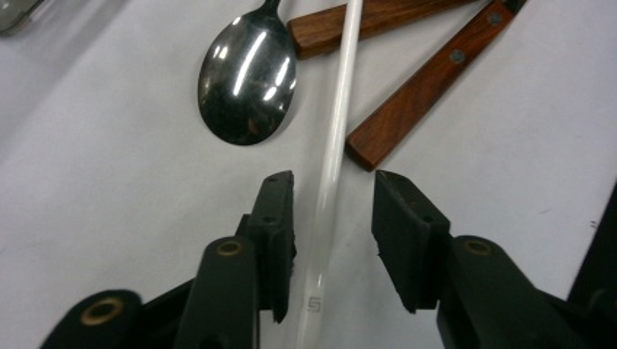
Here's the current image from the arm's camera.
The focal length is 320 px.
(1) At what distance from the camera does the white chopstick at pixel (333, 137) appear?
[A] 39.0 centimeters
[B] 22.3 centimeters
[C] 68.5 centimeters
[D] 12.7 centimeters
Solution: [D]
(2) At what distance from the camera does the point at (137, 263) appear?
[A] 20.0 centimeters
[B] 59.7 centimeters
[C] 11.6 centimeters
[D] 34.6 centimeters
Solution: [C]
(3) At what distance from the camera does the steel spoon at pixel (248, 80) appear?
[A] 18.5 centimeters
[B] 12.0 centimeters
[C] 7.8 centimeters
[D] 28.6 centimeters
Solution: [B]
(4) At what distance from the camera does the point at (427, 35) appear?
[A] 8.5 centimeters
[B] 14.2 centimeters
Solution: [B]
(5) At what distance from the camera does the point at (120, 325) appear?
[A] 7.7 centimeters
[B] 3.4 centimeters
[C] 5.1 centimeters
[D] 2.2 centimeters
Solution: [C]
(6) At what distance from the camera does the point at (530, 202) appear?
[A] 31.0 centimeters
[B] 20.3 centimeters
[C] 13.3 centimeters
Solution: [C]
